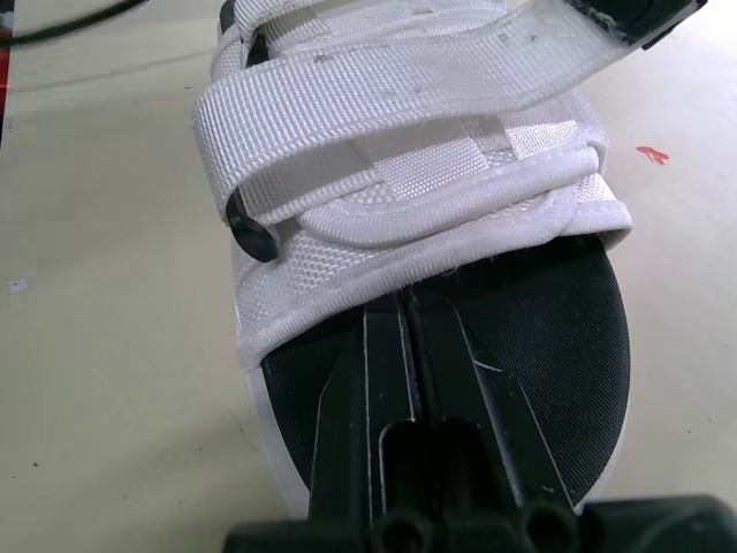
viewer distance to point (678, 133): 21.8cm
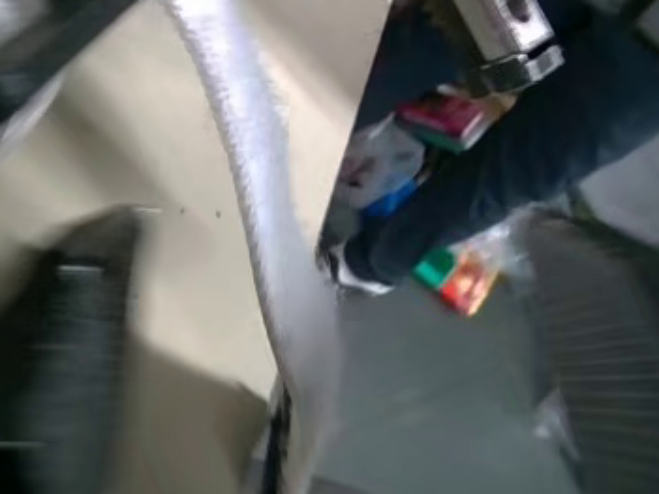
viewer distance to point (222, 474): 11.4cm
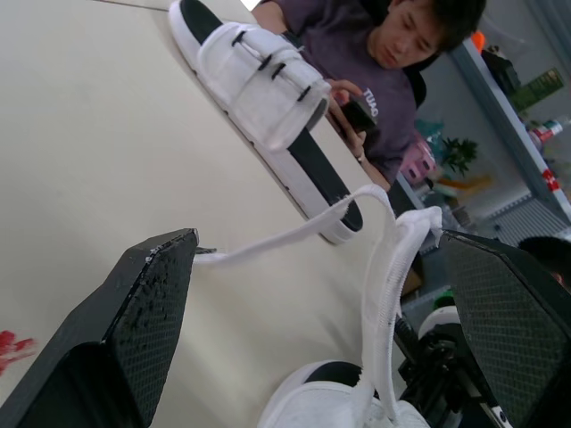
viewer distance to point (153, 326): 7.1cm
